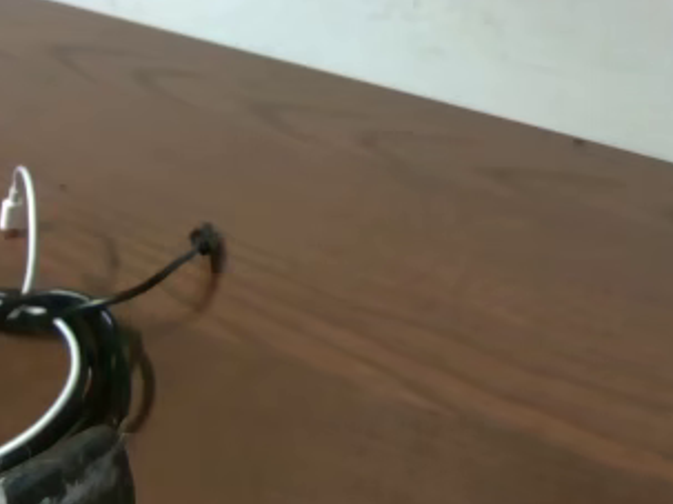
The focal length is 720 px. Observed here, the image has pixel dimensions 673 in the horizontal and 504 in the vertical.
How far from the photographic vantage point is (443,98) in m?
0.617

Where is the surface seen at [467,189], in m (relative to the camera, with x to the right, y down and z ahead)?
(0.092, -0.043, 0.494)

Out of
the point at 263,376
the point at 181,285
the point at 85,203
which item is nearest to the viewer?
the point at 263,376

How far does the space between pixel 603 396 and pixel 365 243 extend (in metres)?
0.169

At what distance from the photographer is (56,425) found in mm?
297

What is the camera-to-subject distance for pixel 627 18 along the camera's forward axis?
20.35 inches

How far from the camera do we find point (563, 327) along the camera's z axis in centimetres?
37.5

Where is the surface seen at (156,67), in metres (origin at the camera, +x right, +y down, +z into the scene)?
(-0.145, -0.154, 0.640)

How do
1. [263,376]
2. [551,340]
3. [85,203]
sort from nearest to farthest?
[263,376] → [551,340] → [85,203]

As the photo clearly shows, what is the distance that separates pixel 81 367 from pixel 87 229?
0.450 ft

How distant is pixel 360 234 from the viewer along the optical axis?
443mm

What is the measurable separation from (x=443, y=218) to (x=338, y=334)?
0.432 feet

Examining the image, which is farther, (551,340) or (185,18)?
(185,18)

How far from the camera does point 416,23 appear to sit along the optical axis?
23.50 inches

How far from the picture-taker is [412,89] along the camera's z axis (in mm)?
627

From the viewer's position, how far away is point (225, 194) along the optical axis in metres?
0.477

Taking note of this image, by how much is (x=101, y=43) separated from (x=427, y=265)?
0.411 m

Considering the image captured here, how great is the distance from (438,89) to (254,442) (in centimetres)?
39.4

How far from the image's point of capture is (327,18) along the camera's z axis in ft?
2.075

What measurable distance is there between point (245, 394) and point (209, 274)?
9.3cm

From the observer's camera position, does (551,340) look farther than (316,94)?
No

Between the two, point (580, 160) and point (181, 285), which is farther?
point (580, 160)

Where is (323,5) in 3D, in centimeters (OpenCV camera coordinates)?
(-0.9, -21.1, 62.8)
